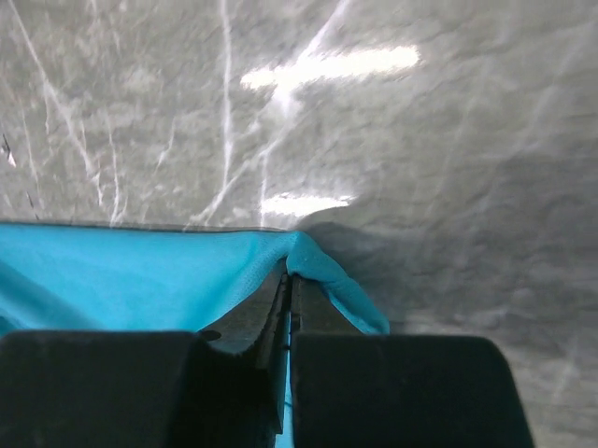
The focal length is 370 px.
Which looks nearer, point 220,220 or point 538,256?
point 538,256

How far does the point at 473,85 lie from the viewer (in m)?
0.103

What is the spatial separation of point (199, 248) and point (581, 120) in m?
0.158

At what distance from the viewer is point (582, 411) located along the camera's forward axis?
0.401 ft

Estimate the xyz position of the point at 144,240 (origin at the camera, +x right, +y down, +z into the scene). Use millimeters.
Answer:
(-91, 10, 206)

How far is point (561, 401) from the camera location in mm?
125

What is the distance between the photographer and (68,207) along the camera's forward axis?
0.785ft

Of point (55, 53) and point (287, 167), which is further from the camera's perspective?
point (55, 53)

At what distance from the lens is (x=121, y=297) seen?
23.7 centimetres

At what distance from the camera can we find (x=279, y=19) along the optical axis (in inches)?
4.82

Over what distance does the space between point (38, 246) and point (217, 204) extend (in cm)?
18.7

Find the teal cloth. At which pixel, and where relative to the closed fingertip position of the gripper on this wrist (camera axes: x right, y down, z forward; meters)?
(121, 271), offset (-0.109, 0.012, 0.077)

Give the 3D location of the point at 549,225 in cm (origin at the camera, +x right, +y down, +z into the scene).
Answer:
(7.1, 0.1, 10.6)

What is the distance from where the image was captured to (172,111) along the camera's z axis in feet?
0.532

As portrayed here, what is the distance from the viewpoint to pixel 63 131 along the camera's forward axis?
0.210 m

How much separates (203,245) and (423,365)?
0.162 meters

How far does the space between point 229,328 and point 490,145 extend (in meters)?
0.088

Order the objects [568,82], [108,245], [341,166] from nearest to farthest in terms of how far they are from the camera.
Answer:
[568,82] → [341,166] → [108,245]
